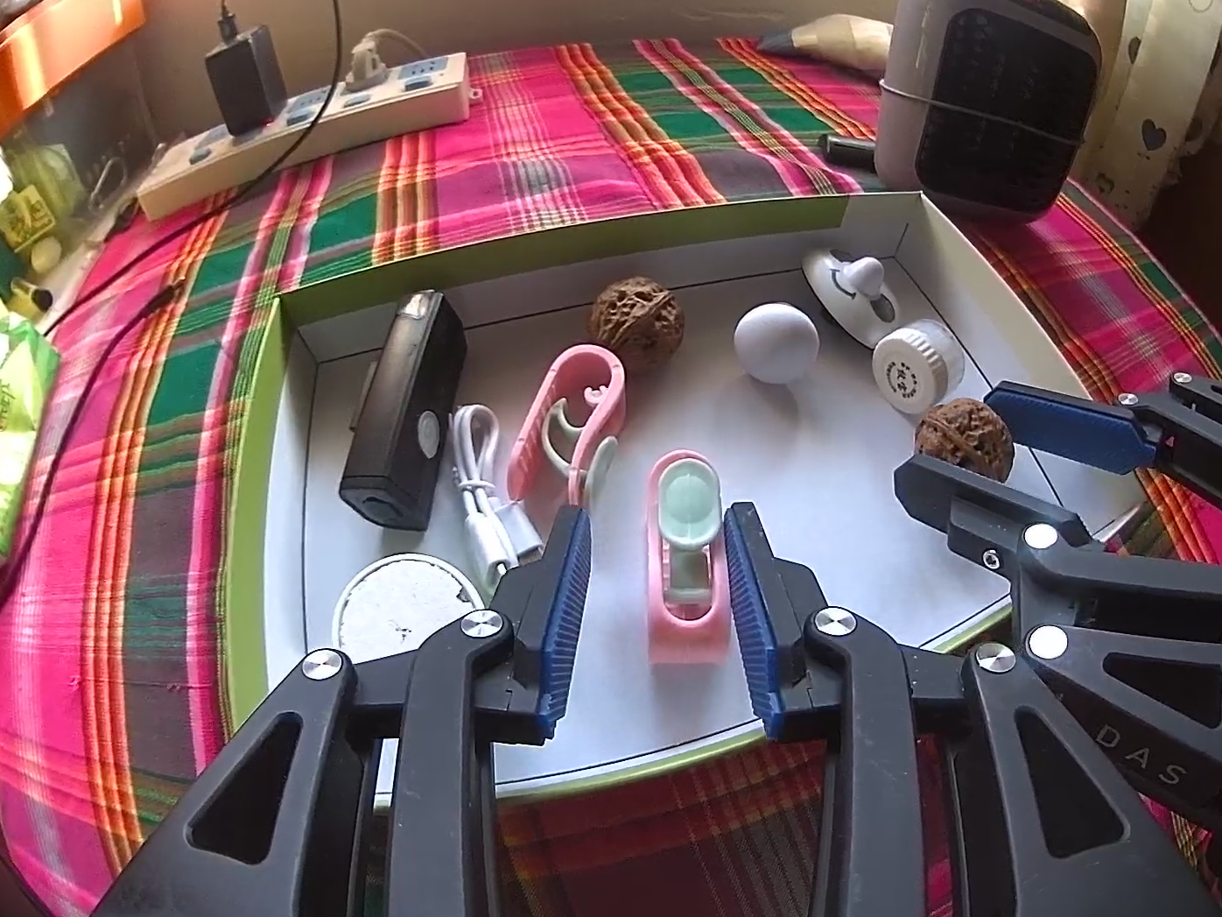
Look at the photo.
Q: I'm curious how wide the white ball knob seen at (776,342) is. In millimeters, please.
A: about 25 mm
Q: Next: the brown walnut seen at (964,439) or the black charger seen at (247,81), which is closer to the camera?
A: the brown walnut
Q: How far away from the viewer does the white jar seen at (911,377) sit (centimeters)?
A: about 15.1 cm
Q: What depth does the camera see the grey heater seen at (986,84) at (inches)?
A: about 7.1 in
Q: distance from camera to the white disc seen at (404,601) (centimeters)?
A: about 9.1 cm
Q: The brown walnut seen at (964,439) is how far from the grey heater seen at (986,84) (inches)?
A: about 6.7 in
